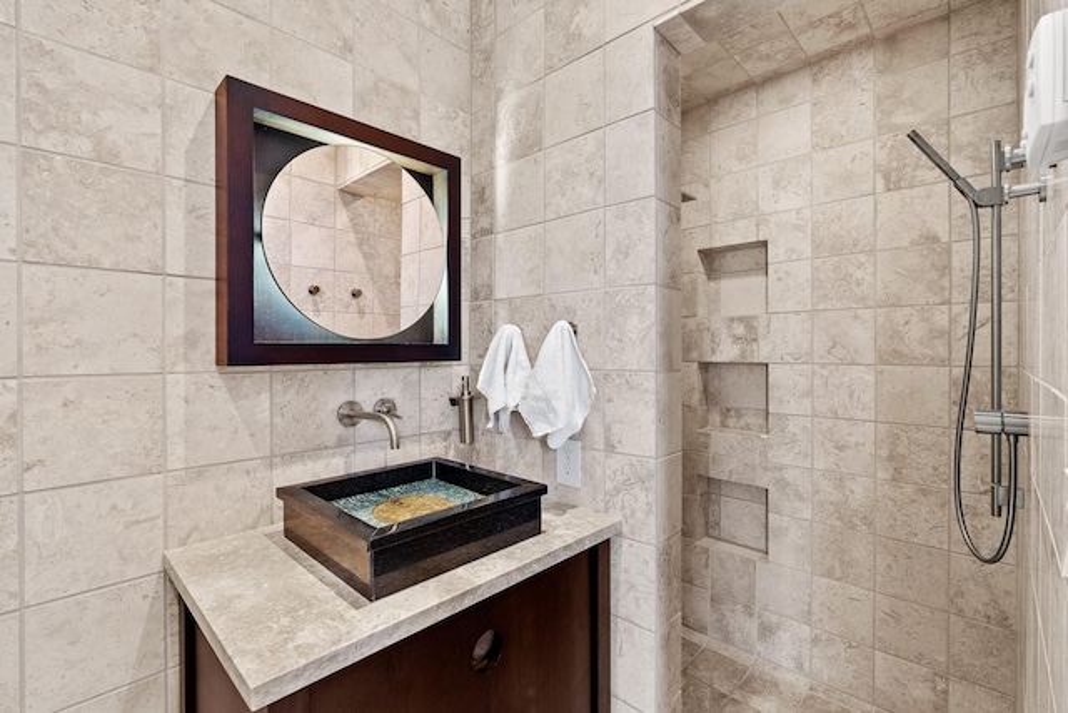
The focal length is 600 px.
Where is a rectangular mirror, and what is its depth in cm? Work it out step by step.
Pixel: (329, 237)
Endpoints: (219, 87), (419, 358)
Size in pixels = sqrt((419 - 219)^2 + (358 - 87)^2) = 337 px
True size: about 73.1 cm
Depth = focal length * true size / size in pixels = 600 * 73.1 / 337 = 130.1 cm
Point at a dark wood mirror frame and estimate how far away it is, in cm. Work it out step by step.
Pixel: (246, 241)
Endpoints: (222, 80), (379, 361)
Size in pixels = sqrt((379 - 222)^2 + (361 - 80)^2) = 322 px
True size: about 64.4 cm
Depth = focal length * true size / size in pixels = 600 * 64.4 / 322 = 120.0 cm
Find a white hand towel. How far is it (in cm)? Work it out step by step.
Pixel: (558, 388)
Endpoints: (551, 448), (566, 323)
Size in pixels = sqrt((566 - 551)^2 + (448 - 323)^2) = 126 px
True size: about 27.2 cm
Depth = focal length * true size / size in pixels = 600 * 27.2 / 126 = 129.5 cm
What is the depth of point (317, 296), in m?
1.291
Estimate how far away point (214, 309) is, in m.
1.183
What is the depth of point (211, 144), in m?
1.177
